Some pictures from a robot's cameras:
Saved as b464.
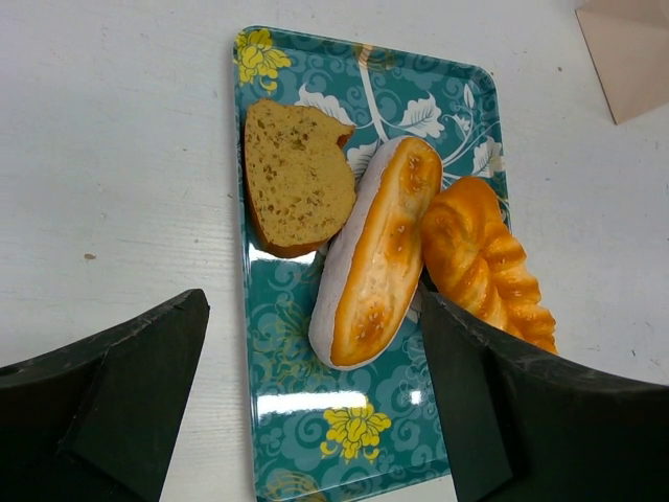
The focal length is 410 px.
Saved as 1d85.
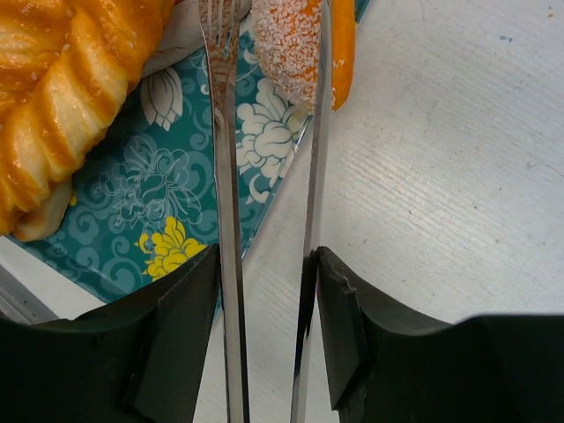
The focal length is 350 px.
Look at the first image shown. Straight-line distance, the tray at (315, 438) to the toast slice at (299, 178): 203 mm.
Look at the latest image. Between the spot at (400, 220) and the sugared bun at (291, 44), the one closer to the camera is the sugared bun at (291, 44).
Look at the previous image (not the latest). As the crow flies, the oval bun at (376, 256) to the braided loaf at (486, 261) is 90 mm.
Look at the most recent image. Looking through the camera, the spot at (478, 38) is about 209 mm away.
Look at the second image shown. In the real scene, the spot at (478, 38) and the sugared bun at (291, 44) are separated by 123 mm, point to point.
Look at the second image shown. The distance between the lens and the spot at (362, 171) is 225 mm.
